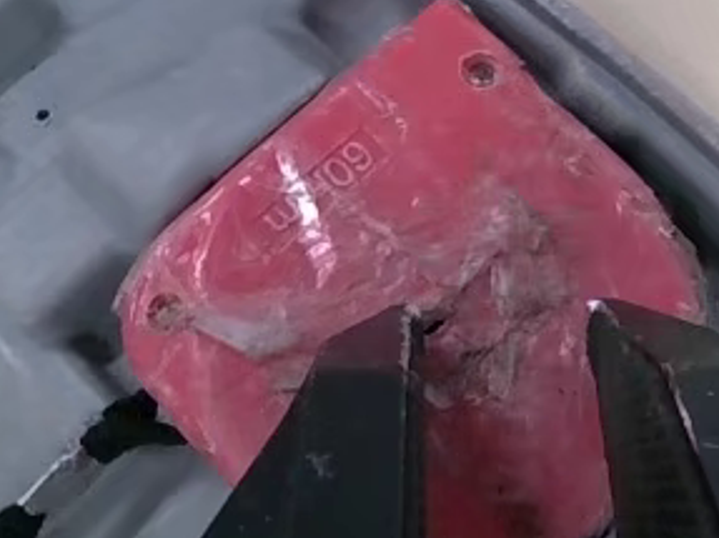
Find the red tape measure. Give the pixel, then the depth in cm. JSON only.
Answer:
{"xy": [419, 218], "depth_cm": 10.8}

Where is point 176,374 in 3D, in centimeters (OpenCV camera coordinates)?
(-2.0, 1.2, 11.0)

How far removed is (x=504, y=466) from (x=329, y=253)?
0.03 m

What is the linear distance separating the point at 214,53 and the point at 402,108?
0.089 ft

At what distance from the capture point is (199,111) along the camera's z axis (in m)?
0.12

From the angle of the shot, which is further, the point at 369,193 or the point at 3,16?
the point at 3,16

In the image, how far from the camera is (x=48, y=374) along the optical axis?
0.394ft

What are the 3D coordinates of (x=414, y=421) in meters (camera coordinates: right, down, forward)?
(0.004, 0.012, 0.075)

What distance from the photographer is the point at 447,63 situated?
11.3 centimetres

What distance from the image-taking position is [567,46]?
11.9 centimetres

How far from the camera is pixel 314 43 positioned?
12.7 cm

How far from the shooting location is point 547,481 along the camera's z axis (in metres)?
0.10

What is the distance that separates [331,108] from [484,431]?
4.0 centimetres

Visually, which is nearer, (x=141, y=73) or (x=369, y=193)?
(x=369, y=193)

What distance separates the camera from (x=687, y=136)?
0.11m

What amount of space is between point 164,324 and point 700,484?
64 millimetres

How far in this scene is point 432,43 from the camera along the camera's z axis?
115 millimetres
